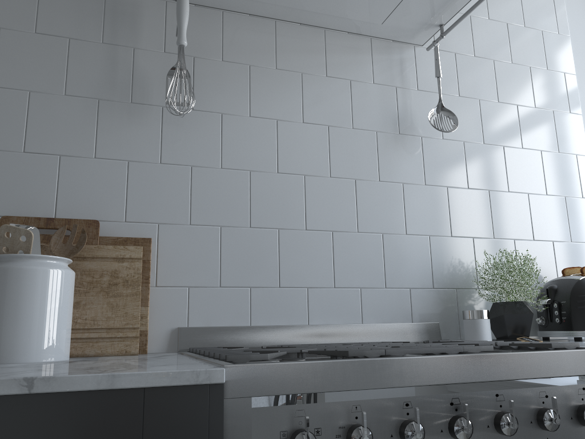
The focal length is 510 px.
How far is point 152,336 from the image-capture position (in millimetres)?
1280

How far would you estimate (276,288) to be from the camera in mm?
1411

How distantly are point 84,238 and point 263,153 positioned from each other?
0.57m

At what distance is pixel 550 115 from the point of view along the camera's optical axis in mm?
1890

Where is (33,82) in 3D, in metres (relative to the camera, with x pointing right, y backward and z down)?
(-0.67, -1.32, -0.36)

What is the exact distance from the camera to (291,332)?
1383 mm

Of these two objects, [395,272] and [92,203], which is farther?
[395,272]

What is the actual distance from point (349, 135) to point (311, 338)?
0.63m

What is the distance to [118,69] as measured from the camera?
1.40 m

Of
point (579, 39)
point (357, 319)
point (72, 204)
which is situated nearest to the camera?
point (72, 204)

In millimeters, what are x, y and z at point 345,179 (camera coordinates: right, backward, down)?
(164, -1555, -124)

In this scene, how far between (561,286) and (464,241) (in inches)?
12.3

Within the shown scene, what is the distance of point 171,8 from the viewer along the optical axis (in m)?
1.48

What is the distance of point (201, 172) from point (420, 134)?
0.75 m

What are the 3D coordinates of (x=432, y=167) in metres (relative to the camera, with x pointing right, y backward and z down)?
(0.46, -1.67, -0.17)

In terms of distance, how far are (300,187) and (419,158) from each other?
17.1 inches

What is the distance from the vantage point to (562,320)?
151cm

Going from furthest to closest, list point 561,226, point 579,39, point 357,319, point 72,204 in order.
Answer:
1. point 579,39
2. point 561,226
3. point 357,319
4. point 72,204

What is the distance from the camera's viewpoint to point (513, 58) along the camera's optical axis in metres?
1.89

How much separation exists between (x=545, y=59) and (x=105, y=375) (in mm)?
1949

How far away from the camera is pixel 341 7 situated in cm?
153

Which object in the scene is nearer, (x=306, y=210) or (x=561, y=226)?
(x=306, y=210)

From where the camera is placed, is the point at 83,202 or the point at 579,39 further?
the point at 579,39
